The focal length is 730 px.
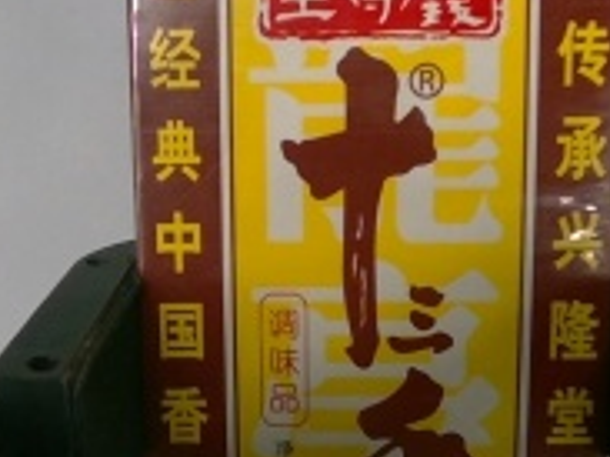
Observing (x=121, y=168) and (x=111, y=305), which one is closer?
(x=111, y=305)

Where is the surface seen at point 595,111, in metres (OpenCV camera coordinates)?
(0.030, -0.012, 0.077)

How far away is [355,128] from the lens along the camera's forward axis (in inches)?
3.06

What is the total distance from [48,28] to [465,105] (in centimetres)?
10.5

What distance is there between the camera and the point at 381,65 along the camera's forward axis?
0.252ft

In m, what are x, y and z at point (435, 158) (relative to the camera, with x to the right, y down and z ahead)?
(0.014, -0.007, 0.078)

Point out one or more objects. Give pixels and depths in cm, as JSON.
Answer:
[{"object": "flat yellow-and-maroon seasoning box", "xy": [378, 201], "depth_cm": 7.8}]

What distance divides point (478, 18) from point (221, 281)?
0.039 meters

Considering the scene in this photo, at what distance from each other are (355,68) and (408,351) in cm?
3.1

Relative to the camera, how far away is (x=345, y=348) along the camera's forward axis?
80 millimetres

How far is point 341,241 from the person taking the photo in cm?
7.9

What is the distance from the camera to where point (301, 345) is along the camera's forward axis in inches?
3.17

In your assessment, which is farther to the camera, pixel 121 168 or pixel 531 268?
pixel 121 168

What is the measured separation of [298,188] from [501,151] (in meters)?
0.022

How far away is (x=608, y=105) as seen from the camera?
7.7cm

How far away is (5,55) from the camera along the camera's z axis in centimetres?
15.2

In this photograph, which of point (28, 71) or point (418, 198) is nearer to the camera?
point (418, 198)

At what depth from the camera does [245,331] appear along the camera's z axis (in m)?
0.081
